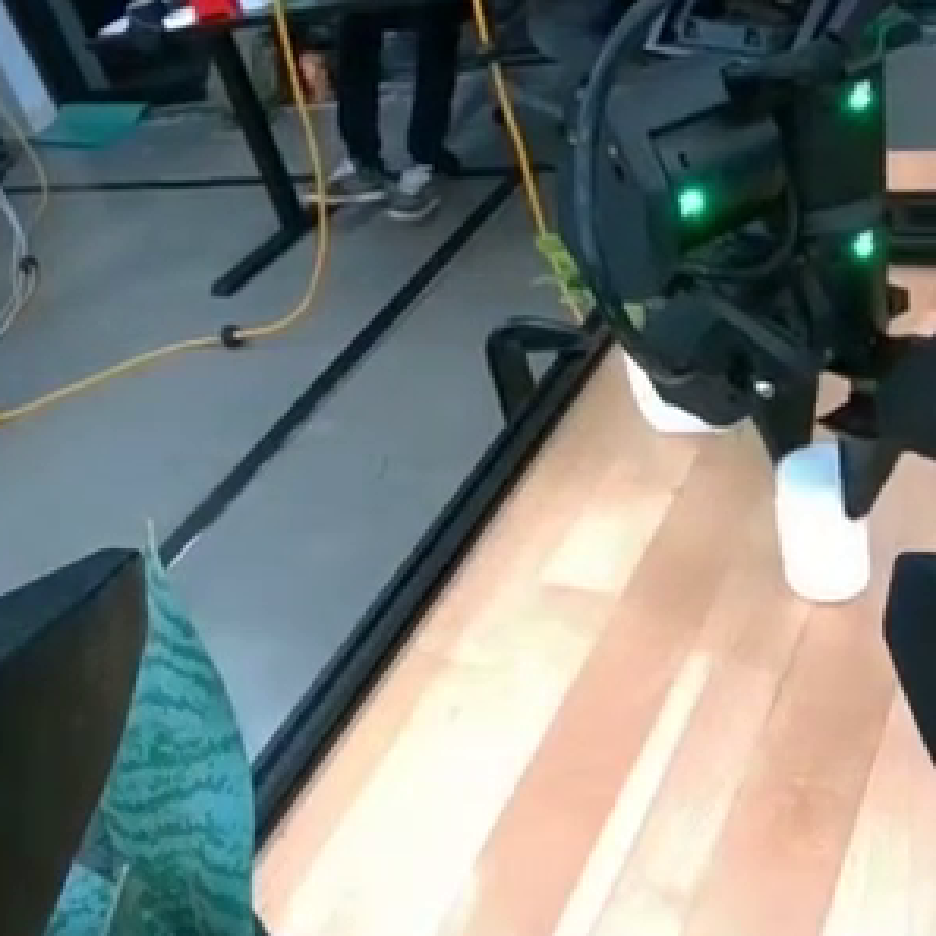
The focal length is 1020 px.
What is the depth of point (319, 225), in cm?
356.5
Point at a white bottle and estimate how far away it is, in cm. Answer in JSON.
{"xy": [820, 524], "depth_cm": 49.7}
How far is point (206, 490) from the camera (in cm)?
250.8
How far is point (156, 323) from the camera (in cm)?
340.2
